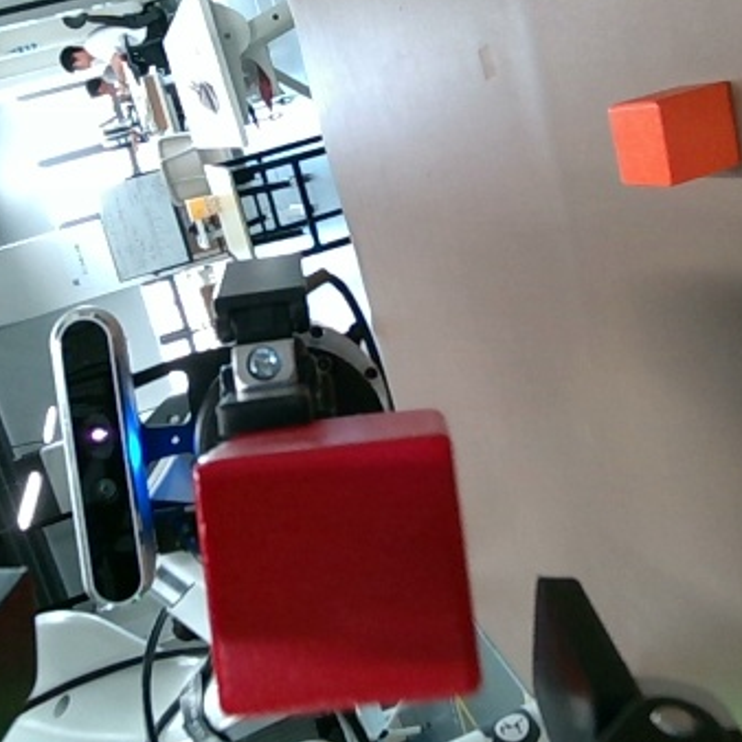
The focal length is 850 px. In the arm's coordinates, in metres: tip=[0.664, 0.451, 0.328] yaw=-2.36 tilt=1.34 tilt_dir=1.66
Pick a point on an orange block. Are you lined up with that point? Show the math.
Orange block: at (675, 135)
Spot straight below the gripper: right of the picture
Offset right in the picture ≈ -0.206 m
Offset up in the picture ≈ -0.172 m
Picture right, in the arm's axes = (cos(yaw), sin(yaw)) = (cos(-2.36), sin(-2.36)) = (-0.710, -0.704)
Picture up, in the arm's axes = (-sin(yaw), cos(yaw)) = (0.704, -0.710)
Move = offset right × picture right + offset up × picture up = -0.206 × (-0.710, -0.704) + (-0.172) × (0.704, -0.710) = (0.025, 0.267) m
New position = tip + move = (0.664, 0.451) + (0.025, 0.267) = (0.689, 0.718) m
Length of the move = √(0.025² + 0.267²) = 0.268 m
Lined up (within 0.02 m)? 0.268 ≥ 0.02, so no
